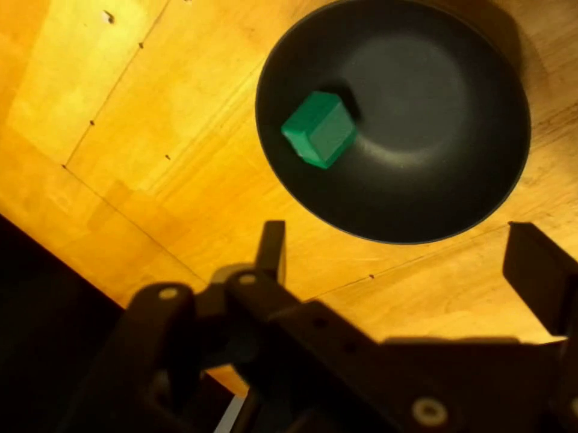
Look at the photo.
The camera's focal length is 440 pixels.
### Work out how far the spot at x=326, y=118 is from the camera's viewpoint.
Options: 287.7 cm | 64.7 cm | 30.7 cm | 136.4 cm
30.7 cm

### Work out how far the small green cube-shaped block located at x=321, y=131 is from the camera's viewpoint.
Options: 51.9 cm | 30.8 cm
30.8 cm

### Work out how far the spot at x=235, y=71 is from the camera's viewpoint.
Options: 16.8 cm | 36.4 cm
36.4 cm

